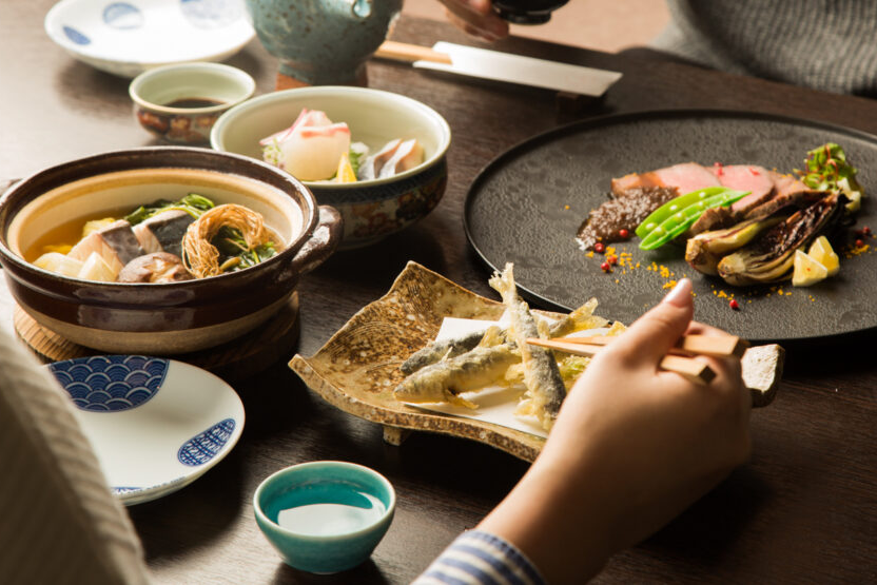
How big is the square ceramic plate located at <420, 323> along its longest side? I need it in cm. Return JSON. Answer: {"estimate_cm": 24.2}
Longest visible extent of the wooden trivet located at <209, 359>? I need it in cm. Return JSON. Answer: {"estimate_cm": 14.0}
Which one is less deep in the scene, the white ceramic plate located at <149, 24> or the square ceramic plate located at <420, 323>? Return JSON. Answer: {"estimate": "square ceramic plate"}
What's the depth of the wooden chopstick located at <667, 362> in this frame? I need it in cm. Return JSON. Answer: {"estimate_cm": 71.1}
Looking at this photo, what's the depth of the wooden trivet located at <209, 359>? I need it in cm. Return JSON. Answer: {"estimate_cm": 81.7}
